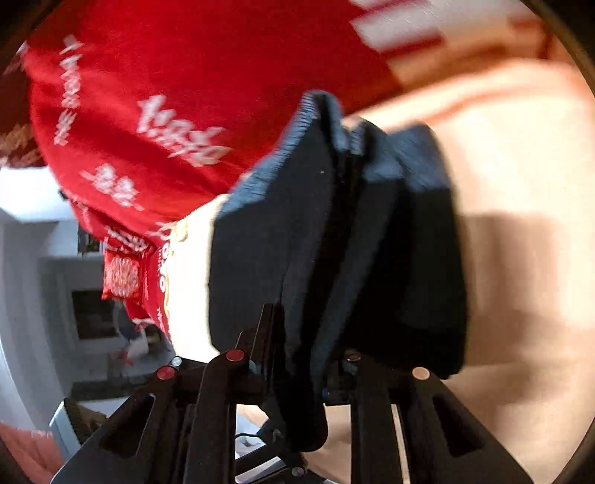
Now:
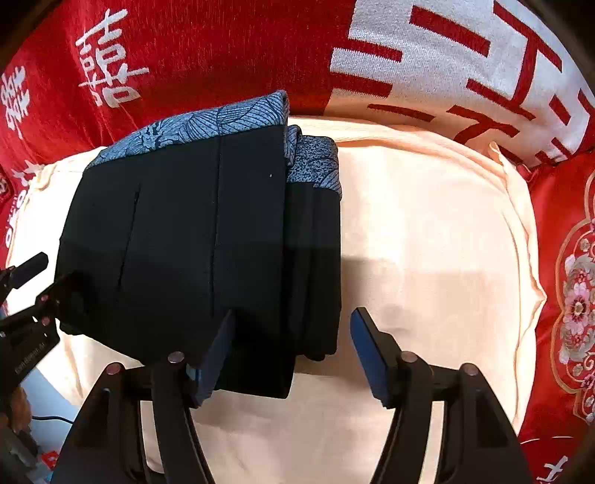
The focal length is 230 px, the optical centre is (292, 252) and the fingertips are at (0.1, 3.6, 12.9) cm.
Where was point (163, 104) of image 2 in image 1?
[256, 146]
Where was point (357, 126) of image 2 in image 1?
[440, 91]
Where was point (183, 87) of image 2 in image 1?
[260, 127]
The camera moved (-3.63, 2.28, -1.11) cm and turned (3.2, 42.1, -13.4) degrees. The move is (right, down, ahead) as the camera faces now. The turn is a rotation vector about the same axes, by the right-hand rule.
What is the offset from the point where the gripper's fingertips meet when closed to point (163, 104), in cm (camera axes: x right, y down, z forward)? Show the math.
In image 1: (256, 146)
Lens distortion: too large to triangulate
Depth ≈ 19.7 cm
Right of the camera ≈ -15.3 cm
Down from the camera ≈ -17.5 cm
From the fingertips = (right, down, depth) − fingertips = (-15.3, -17.5, 19.7) − (0.1, 3.6, 12.9) = (-15.4, -21.1, 6.8) cm
Between the fingers? no
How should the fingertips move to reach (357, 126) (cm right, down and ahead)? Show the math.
In image 1: (440, 91)
Lens distortion: too large to triangulate
Depth ≈ 20.8 cm
Right of the camera ≈ 6.7 cm
Down from the camera ≈ -13.3 cm
From the fingertips = (right, down, depth) − fingertips = (6.7, -13.3, 20.8) − (0.1, 3.6, 12.9) = (6.6, -16.9, 7.9) cm
Between the fingers? no
